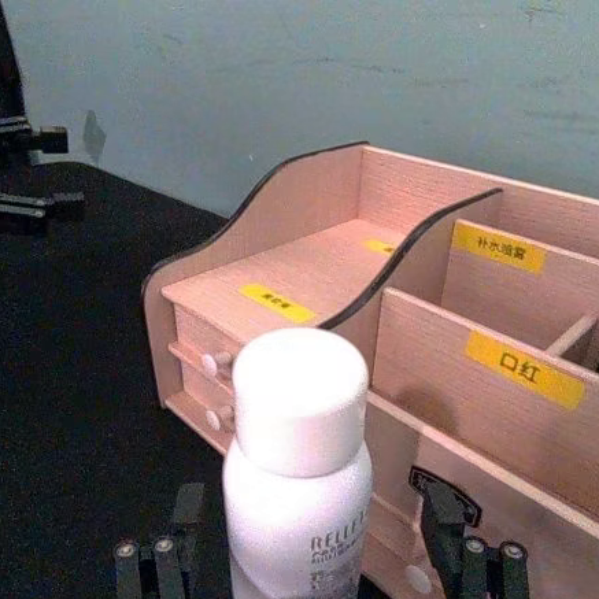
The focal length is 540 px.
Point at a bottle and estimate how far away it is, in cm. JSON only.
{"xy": [298, 466], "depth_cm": 13.5}
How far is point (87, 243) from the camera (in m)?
0.566
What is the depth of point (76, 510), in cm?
27.4
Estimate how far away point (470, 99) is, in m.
0.394
